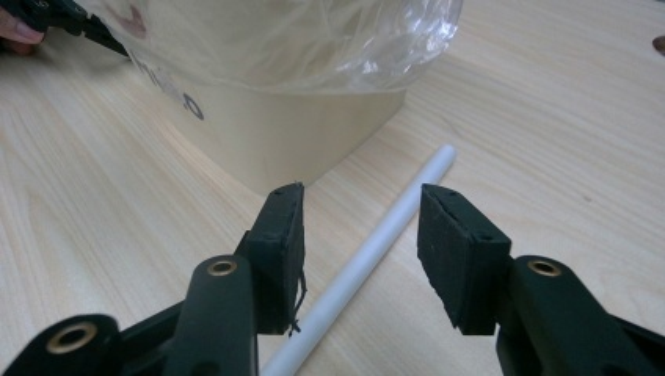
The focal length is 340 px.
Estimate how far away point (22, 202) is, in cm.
19.8
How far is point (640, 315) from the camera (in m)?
0.157
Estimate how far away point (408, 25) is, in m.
0.166
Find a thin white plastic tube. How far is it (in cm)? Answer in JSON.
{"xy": [369, 253], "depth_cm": 17.2}
